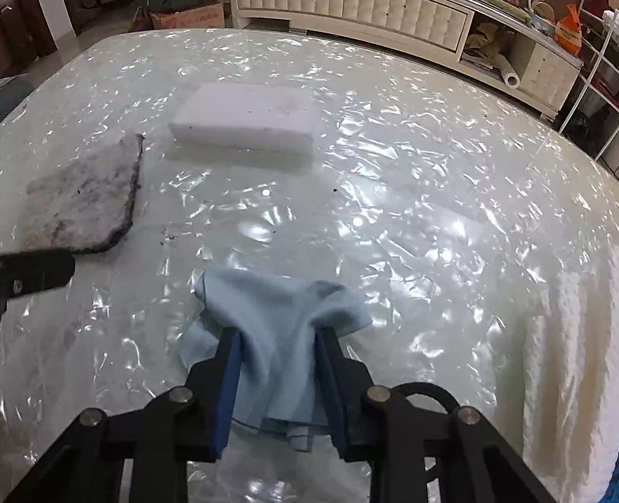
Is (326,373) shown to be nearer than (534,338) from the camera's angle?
Yes

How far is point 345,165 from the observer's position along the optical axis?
0.182 metres

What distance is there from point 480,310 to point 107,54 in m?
0.494

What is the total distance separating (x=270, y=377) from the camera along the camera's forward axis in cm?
11.0

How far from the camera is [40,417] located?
0.091 meters

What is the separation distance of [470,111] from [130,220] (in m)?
0.291

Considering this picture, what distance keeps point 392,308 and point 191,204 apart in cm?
12.0

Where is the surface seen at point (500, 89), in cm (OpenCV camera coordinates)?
(92.5, -76.4, 108.1)

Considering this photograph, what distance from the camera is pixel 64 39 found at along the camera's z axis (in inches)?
59.87

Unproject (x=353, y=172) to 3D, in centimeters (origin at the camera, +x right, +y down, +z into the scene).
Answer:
(2.7, -4.8, 17.9)

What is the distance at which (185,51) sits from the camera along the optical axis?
0.267m

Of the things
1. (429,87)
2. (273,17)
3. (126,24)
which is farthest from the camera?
(126,24)

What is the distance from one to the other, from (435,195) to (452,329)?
84 mm

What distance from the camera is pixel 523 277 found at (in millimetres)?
152

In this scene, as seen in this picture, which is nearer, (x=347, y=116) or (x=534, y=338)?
(x=534, y=338)

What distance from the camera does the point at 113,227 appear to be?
13.9 centimetres

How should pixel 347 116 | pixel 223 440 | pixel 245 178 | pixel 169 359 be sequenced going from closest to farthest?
pixel 223 440 → pixel 169 359 → pixel 245 178 → pixel 347 116

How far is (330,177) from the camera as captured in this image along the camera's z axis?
176mm

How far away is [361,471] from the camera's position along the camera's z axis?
101 millimetres

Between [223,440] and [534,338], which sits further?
[534,338]

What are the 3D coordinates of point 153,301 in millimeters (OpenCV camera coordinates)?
(-75, 24, 131)

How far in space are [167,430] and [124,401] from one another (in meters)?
0.073
